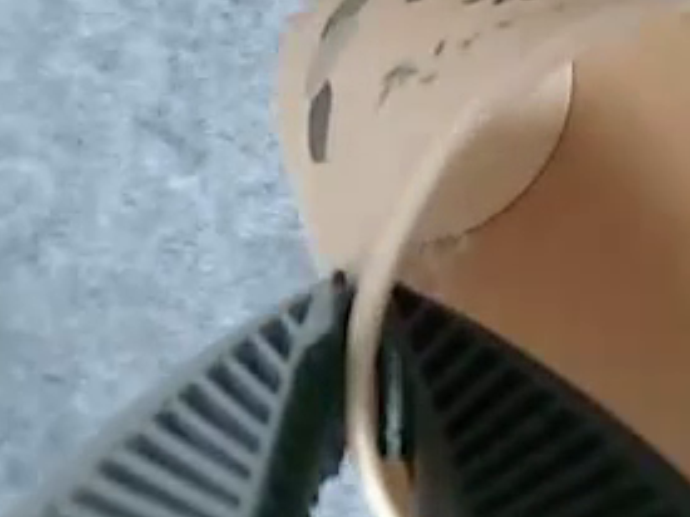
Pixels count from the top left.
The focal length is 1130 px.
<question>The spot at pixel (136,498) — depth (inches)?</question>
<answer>3.9</answer>
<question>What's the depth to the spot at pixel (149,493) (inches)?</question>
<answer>4.0</answer>
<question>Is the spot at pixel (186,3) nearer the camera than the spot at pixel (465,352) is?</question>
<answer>nope</answer>
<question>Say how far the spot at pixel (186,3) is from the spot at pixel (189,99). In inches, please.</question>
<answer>1.0</answer>
